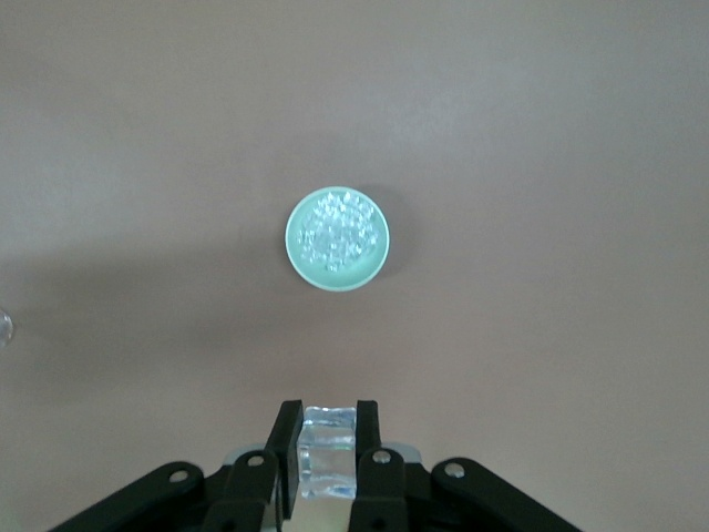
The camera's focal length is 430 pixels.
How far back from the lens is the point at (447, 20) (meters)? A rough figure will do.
I'd estimate 0.54 m.
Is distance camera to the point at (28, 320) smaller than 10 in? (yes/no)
no
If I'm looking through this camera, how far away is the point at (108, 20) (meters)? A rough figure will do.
That's 0.55 m.
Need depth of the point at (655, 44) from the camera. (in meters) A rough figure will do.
The point at (655, 44) sits about 0.54 m away.
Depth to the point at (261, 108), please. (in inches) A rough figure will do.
I'd estimate 23 in.
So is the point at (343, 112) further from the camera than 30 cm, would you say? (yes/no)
yes
